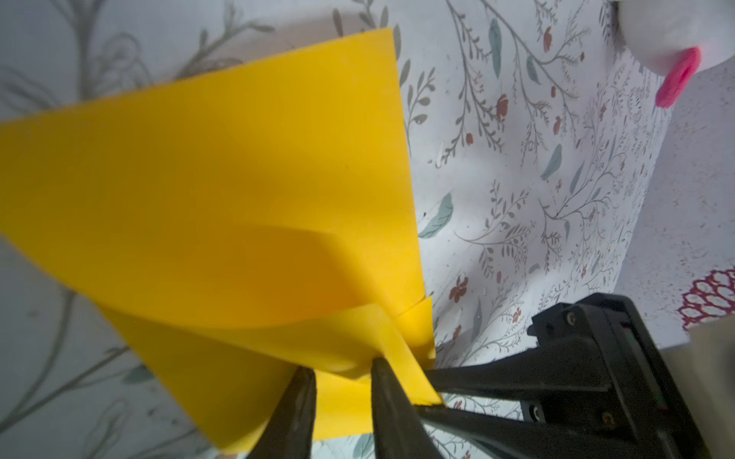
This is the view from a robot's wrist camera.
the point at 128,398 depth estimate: 2.6 inches
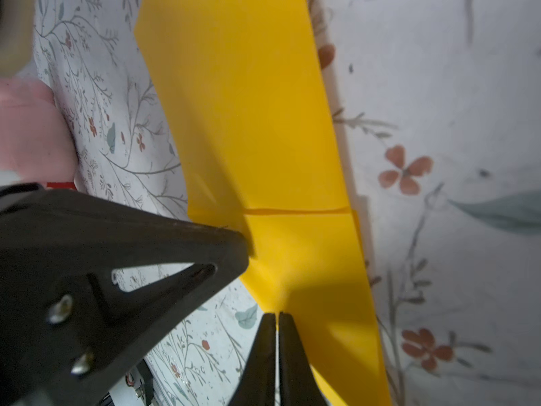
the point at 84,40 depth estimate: 7.4 inches
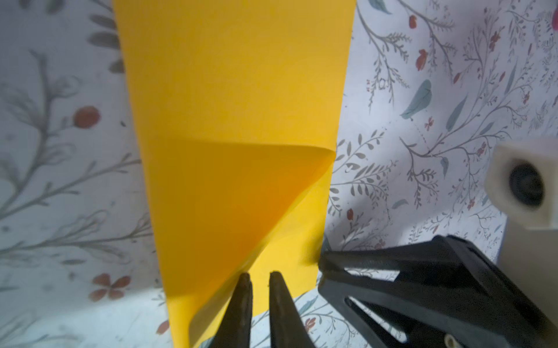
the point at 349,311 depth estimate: 4.7 inches
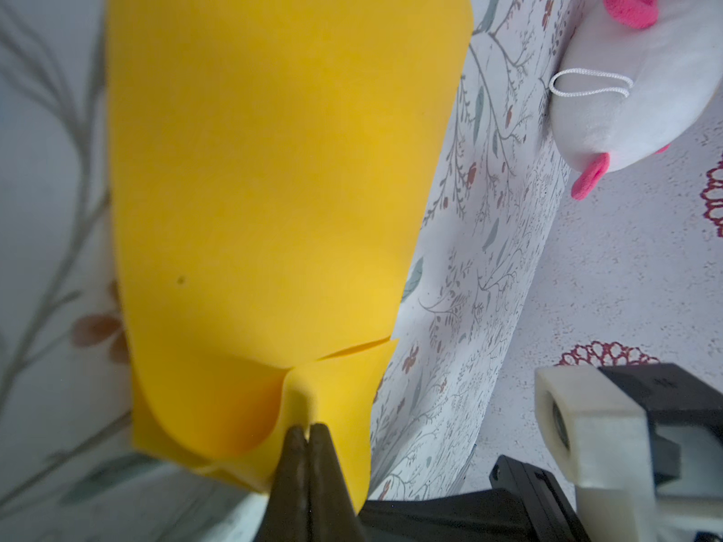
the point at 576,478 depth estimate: 4.7 inches
